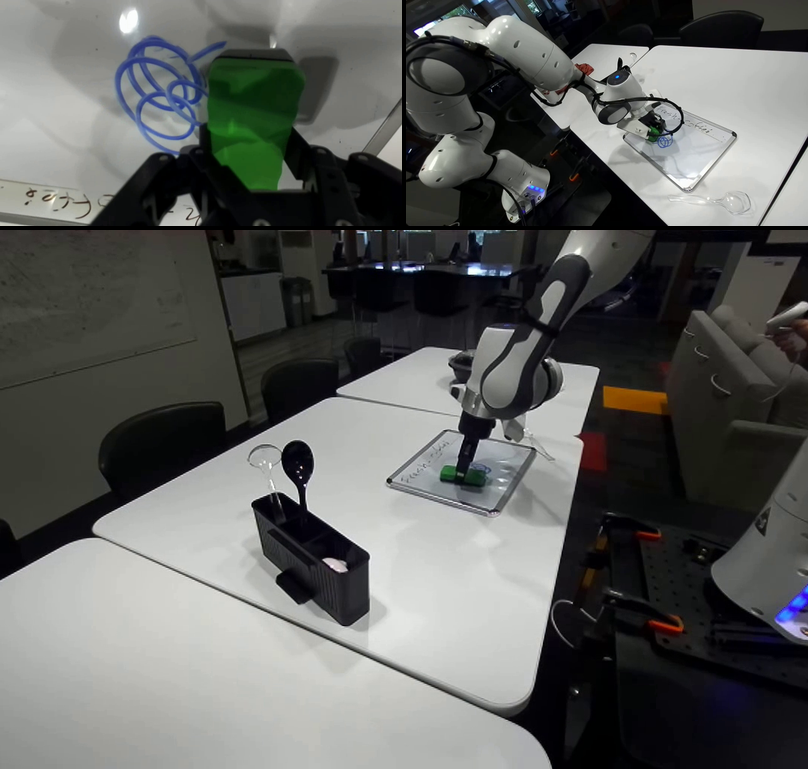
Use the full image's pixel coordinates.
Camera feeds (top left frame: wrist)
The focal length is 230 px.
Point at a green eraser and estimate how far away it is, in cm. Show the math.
Location: (255, 94)
Opposite edges: (208, 118), (294, 120)
Apparent size = √((294 - 208)² + (120 - 118)²) = 86 px
Real size ≈ 5.3 cm
Distance from the camera = focal length × real size / apparent size = 230 × 5.3 / 86 = 14.2 cm
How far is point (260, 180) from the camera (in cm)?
16.2
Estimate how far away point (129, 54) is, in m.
0.15
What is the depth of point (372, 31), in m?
0.14
